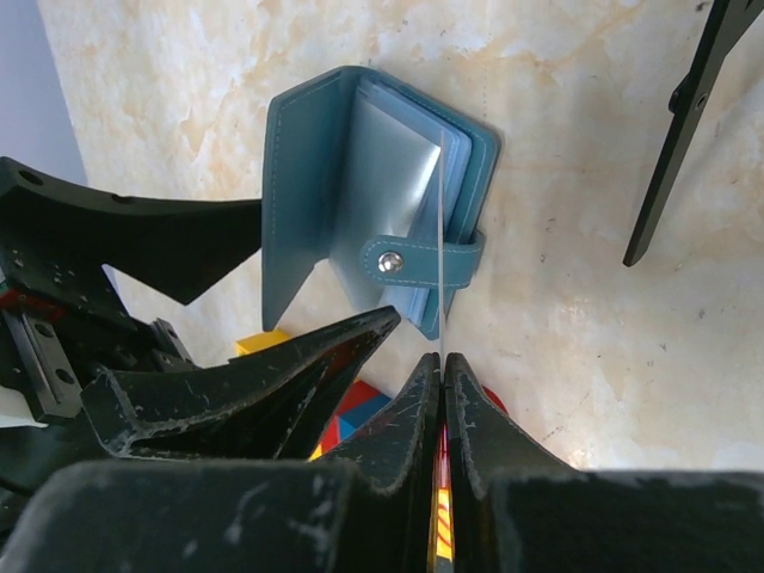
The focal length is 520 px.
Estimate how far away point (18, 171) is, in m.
0.180
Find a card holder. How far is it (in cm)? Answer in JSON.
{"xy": [347, 166], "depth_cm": 25.0}
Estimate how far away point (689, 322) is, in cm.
17.0
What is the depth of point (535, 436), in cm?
23.2
